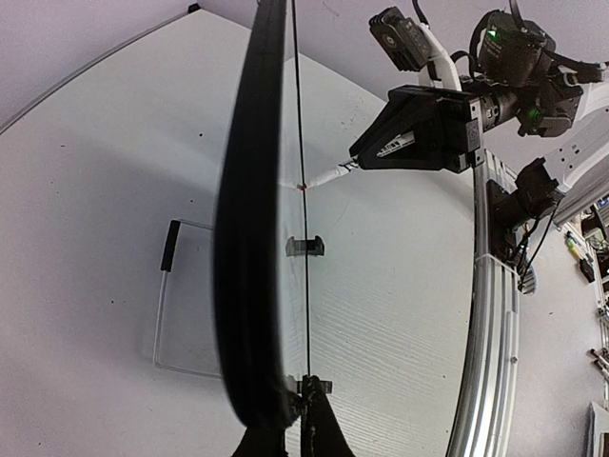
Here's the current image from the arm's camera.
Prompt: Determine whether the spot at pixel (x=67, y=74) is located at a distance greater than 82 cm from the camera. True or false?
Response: false

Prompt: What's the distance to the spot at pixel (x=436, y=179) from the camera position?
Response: 55.5 cm

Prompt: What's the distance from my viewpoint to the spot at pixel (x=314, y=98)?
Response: 54.4 cm

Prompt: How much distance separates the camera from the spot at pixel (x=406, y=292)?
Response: 40.2 cm

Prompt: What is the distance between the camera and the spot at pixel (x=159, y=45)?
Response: 49.5 cm

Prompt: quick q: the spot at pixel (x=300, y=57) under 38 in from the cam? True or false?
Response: true

